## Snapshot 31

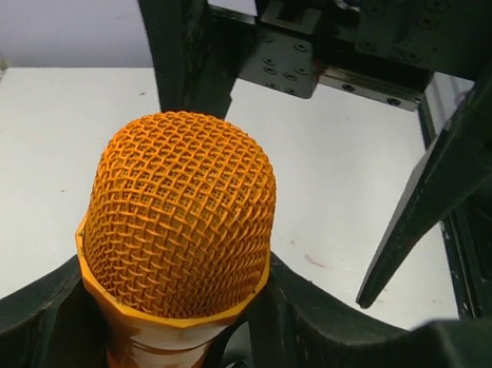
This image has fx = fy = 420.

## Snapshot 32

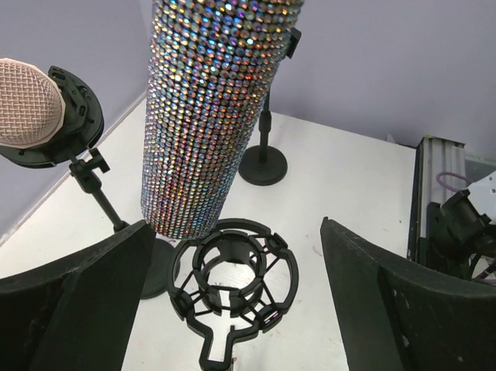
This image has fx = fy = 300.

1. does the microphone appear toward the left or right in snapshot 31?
Left
